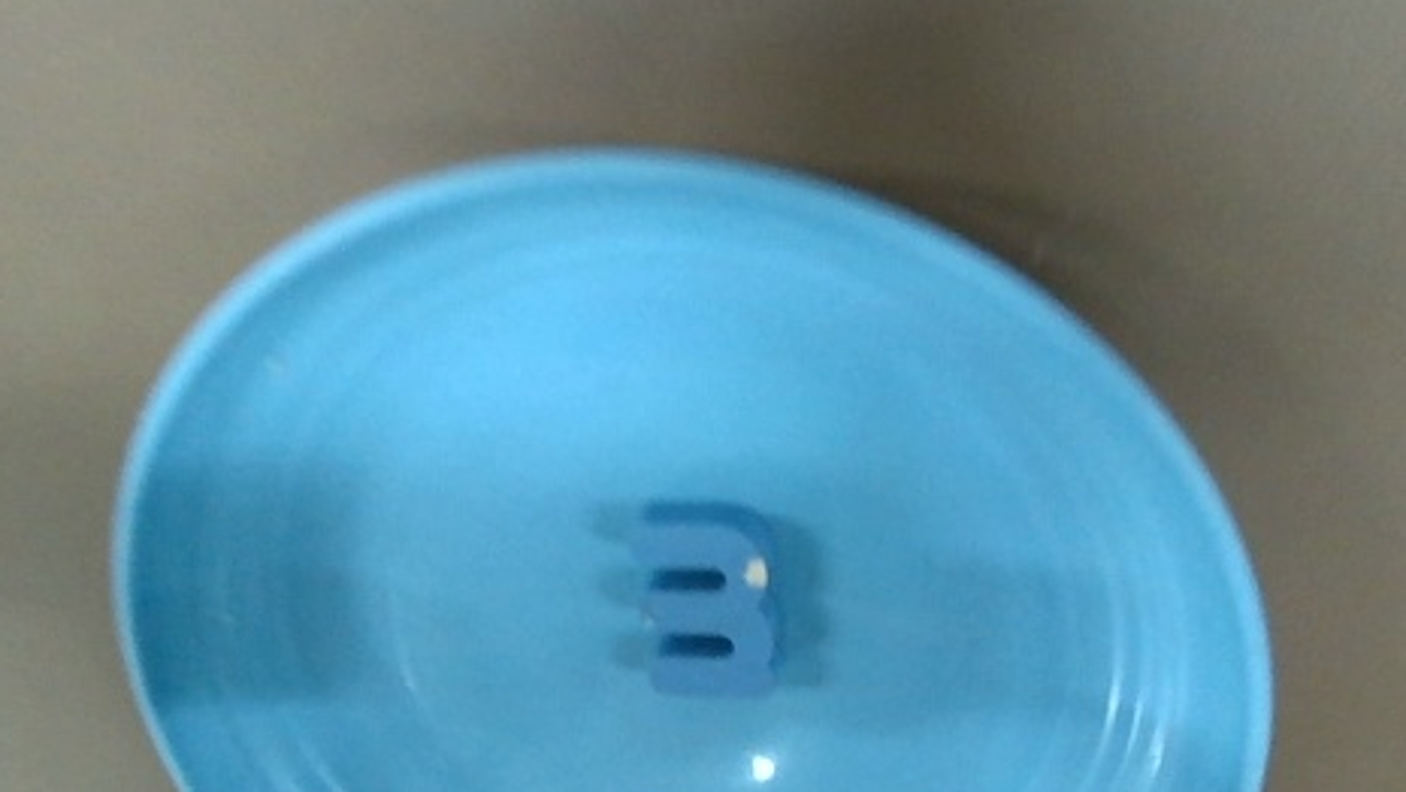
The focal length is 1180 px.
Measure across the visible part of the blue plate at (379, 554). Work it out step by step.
Actual size ≈ 18.8 cm
Edge pixels: (117, 532), (1267, 666)
Apparent size = √((1267 - 117)² + (666 - 532)²) = 1158 px
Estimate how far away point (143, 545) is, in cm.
19.9
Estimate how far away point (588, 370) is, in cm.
19.3
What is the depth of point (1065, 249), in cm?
18.0
